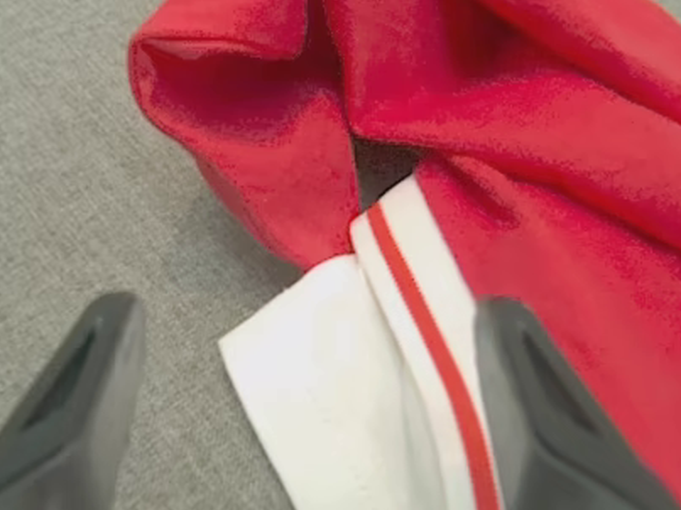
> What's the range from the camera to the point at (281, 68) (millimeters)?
178 mm.
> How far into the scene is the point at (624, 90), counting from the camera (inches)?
7.0 in.
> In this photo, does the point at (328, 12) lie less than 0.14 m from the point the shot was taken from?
No.
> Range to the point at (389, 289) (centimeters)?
16.7 cm.
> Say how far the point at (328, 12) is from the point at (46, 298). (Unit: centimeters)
8.8 cm.
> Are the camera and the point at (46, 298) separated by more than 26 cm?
No.
